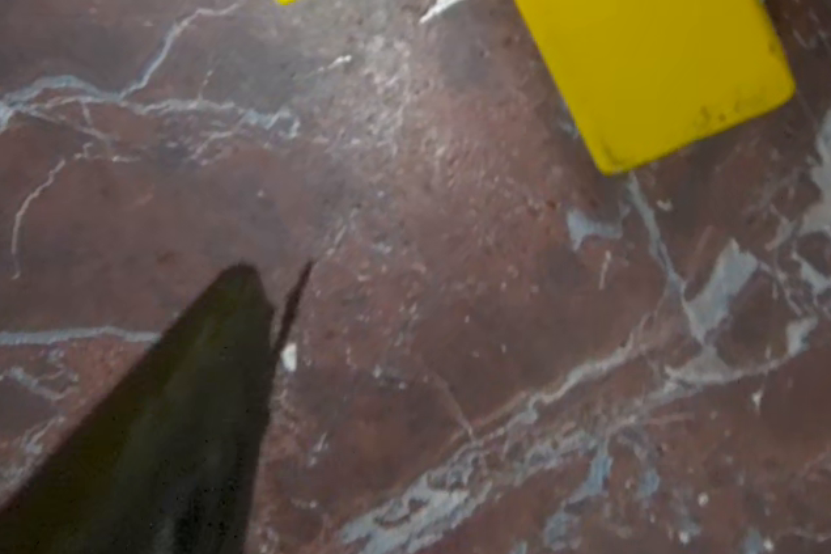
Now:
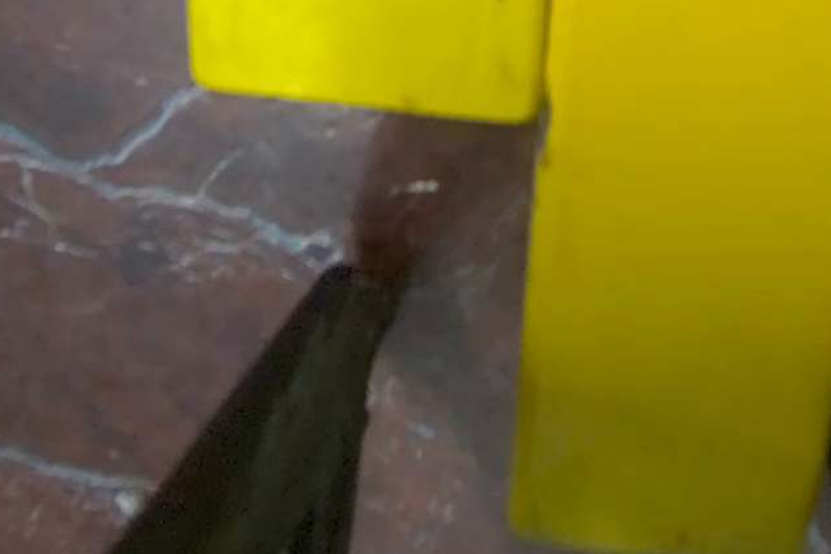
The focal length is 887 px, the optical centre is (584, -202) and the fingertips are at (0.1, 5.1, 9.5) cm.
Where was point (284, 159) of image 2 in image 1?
[248, 59]
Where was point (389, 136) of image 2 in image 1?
[311, 27]
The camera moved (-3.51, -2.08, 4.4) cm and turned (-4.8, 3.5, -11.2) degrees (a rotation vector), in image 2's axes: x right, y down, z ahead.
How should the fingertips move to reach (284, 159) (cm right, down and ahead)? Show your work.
Match in image 1: (248, 59)
Lens distortion: small
Corrected for the turn = (248, 59) rotated by (4.8, -3.5, 11.2) degrees = (153, -89)
Shift in y = -89 - 159 = -248 px
Pixels from centre = -89 - (-202) = 113 px
Depth = (focal length * move down - pixels from centre * move ahead) / shift = (887 * (-2.08) - 113 * 4.4) / (-248) = (-1844.96 - 497.2) / (-248) = -2342.16 / (-248) = 9.4 cm
Right of the camera: about -3.2 cm
Down from the camera: about 3.6 cm
Offset = (right, down, depth) - fingertips = (-3.2, 3.6, 9.4) - (0.1, 5.1, 9.5) = (-3.3, -1.5, -0.1) cm
If I closed now, would that point be between the fingertips? maybe
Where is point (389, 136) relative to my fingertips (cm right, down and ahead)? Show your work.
Match in image 1: (311, 27)
Lens distortion: small
Corrected for the turn = (311, 27) rotated by (4.8, -3.5, 11.2) degrees = (223, -109)
Shift in y = -109 - 136 = -245 px
Pixels from centre = -109 - (-202) = 93 px
Depth = (focal length * move down - pixels from centre * move ahead) / shift = (887 * (-2.08) - 93 * 4.4) / (-245) = (-1844.96 - 409.2) / (-245) = -2254.16 / (-245) = 9.2 cm
Right of the camera: about -2.0 cm
Down from the camera: about 3.3 cm
Offset = (right, down, depth) - fingertips = (-2.0, 3.3, 9.2) - (0.1, 5.1, 9.5) = (-2.1, -1.8, -0.3) cm
If I closed now, would that point be between the fingertips? maybe
